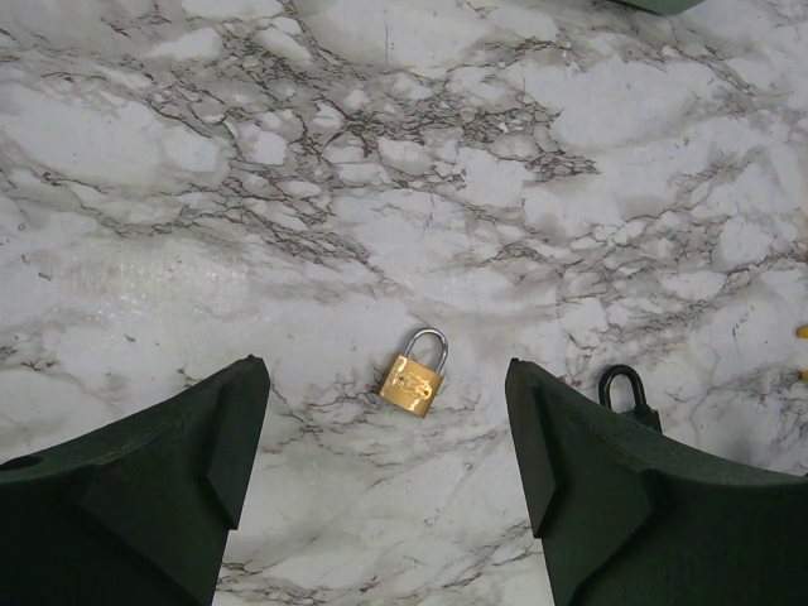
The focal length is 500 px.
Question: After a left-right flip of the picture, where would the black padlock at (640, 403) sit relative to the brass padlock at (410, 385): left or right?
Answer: left

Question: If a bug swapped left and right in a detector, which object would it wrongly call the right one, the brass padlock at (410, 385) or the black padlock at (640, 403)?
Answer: the brass padlock

